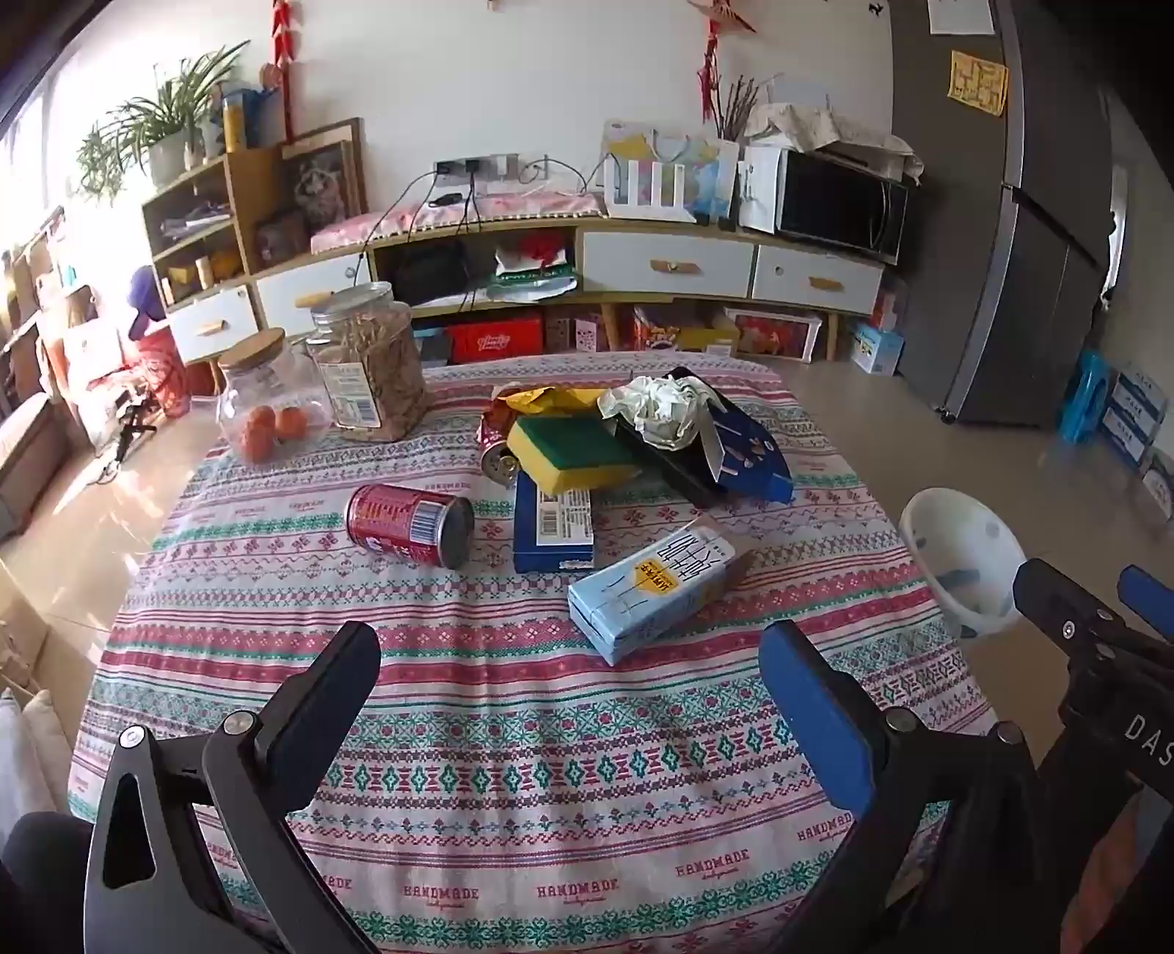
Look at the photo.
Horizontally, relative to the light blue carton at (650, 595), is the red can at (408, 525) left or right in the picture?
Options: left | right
left
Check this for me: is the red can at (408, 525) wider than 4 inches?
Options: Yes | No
No
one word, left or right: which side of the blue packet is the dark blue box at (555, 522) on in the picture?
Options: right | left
left
